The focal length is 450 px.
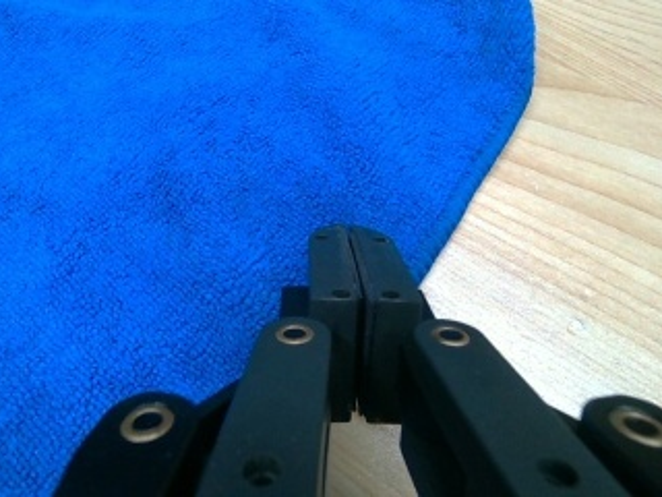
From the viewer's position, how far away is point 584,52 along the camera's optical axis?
6.40 inches

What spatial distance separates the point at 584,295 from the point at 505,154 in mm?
47

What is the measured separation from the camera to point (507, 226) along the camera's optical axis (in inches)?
4.96

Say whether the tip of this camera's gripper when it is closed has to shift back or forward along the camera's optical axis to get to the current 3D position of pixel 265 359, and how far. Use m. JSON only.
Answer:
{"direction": "back", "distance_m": 0.048}

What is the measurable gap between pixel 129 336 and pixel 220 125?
0.068 meters

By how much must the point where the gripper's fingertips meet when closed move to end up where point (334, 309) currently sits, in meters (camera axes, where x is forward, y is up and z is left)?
(-0.035, -0.004, 0.003)

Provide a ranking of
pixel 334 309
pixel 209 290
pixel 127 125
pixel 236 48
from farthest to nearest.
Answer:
1. pixel 236 48
2. pixel 127 125
3. pixel 209 290
4. pixel 334 309

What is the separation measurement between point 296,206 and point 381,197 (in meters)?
0.022

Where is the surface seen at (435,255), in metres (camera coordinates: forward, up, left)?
(0.112, -0.002, -0.025)

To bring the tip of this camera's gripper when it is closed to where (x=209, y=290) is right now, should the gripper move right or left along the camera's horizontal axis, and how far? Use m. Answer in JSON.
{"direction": "left", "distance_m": 0.030}

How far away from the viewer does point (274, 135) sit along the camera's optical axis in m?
0.130

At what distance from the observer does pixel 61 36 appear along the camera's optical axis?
15.7 cm

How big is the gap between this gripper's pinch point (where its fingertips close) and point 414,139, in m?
0.045

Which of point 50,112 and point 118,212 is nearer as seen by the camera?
point 118,212

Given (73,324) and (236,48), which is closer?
(73,324)

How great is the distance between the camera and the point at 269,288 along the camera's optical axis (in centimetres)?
9.9

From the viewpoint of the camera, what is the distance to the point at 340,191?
11.7 centimetres

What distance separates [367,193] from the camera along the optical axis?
11.7cm

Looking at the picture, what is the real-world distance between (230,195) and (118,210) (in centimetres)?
2.8

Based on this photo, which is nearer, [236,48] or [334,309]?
[334,309]

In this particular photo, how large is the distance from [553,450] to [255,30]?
15.7cm

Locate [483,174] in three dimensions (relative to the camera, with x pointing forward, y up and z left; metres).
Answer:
(0.129, 0.021, -0.043)

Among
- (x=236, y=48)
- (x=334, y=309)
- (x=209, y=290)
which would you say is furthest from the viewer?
(x=236, y=48)

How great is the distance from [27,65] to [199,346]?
4.99 inches

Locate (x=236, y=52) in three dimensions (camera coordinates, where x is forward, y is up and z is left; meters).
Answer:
(0.153, 0.067, 0.033)

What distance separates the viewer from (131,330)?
0.094m

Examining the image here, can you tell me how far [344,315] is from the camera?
7.7cm
